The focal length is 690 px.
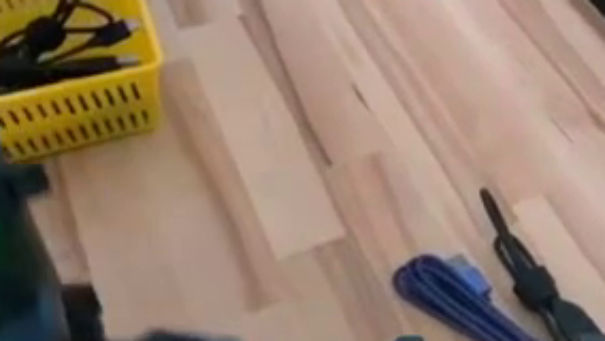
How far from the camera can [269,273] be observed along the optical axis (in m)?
0.382

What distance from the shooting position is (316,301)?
368 mm

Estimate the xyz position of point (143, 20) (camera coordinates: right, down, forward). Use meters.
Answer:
(-0.087, -0.085, 0.434)

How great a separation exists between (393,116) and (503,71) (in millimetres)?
89

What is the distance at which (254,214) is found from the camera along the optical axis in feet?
1.342

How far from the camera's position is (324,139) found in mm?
442

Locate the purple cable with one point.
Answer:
(478, 310)

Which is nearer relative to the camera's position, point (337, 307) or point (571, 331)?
point (571, 331)

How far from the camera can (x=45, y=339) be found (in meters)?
0.198

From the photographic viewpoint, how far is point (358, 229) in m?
0.396

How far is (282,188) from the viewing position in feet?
1.375

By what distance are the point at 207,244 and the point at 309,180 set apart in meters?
0.070

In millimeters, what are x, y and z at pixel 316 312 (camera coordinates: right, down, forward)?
(8, 74, 364)

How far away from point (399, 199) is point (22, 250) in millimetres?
244

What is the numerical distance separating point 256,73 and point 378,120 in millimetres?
90

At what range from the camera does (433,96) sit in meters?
0.459

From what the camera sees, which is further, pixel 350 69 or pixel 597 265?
pixel 350 69

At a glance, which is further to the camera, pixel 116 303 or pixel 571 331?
pixel 116 303
